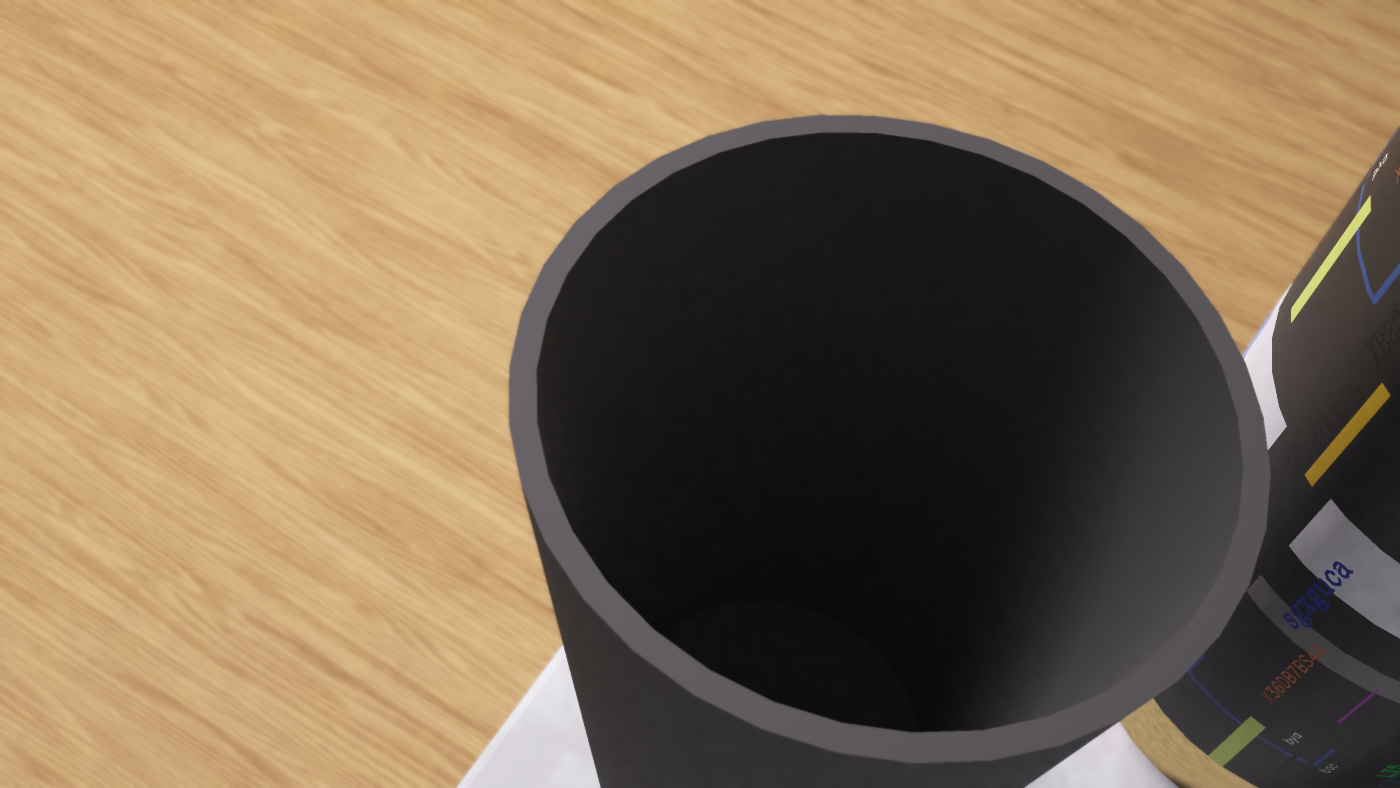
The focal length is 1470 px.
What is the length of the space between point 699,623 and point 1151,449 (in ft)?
0.34

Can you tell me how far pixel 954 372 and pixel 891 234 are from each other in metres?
0.03

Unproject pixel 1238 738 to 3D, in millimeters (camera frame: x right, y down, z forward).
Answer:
(86, 55, 235)

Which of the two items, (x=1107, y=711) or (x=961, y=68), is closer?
(x=1107, y=711)

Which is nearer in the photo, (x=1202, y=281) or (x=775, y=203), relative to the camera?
(x=775, y=203)

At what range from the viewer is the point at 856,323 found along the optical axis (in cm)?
20.9

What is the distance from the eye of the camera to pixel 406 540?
1.10 metres

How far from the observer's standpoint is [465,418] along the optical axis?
1168mm

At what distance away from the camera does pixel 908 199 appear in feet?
0.62

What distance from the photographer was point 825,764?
14.3 cm

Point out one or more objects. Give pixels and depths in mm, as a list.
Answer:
- cup [875,461]: 230 mm

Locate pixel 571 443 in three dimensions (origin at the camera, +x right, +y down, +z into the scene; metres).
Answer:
(-0.016, 0.006, 0.184)

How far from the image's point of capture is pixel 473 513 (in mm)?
1121

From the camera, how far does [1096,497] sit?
0.20 m

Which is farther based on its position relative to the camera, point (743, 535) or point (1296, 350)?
point (743, 535)

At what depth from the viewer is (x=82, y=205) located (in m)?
1.25

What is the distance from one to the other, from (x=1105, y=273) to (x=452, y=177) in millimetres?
1168
